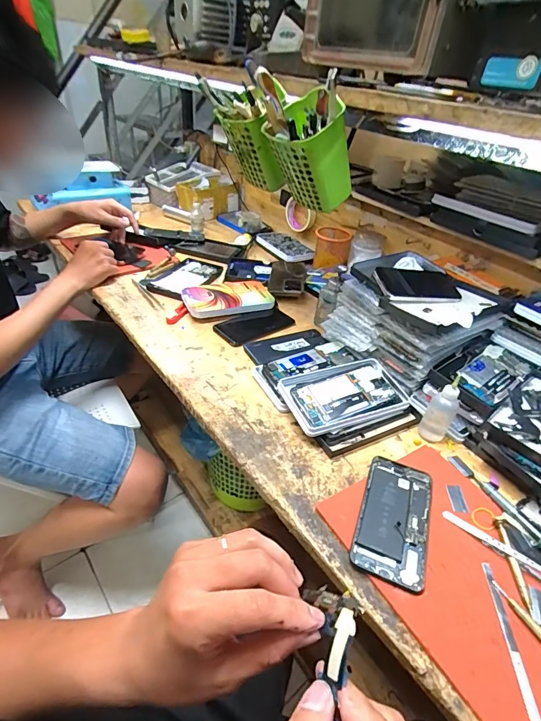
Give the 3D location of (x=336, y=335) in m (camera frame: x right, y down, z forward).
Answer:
(0.114, -0.043, 0.673)

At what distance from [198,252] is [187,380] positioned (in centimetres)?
47.7

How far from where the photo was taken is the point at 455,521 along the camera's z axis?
1.484ft

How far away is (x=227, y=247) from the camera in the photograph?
1003 millimetres

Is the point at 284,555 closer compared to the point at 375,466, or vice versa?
the point at 284,555

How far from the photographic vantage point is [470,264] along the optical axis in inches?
28.97

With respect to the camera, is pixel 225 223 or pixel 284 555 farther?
pixel 225 223

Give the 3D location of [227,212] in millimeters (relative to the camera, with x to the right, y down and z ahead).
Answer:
(-129, -446, 1171)

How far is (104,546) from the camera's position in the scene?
104.7 cm

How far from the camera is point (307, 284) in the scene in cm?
87.9

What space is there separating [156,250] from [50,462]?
0.52 m

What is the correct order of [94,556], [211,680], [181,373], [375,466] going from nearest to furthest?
1. [211,680]
2. [375,466]
3. [181,373]
4. [94,556]

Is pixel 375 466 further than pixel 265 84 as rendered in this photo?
Yes

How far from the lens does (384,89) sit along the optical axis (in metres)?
0.45

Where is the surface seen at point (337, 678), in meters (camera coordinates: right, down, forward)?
(0.039, 0.184, 0.226)

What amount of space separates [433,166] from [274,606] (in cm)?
81.6

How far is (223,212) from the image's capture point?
1.17 meters

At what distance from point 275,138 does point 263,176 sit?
10.1 centimetres

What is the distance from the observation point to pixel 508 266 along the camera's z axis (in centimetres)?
68.4

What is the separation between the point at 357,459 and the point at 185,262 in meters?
0.62

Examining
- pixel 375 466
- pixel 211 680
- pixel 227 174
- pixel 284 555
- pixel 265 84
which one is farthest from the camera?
pixel 227 174

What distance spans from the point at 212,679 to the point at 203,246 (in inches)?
35.53

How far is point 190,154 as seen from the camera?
122.6 cm
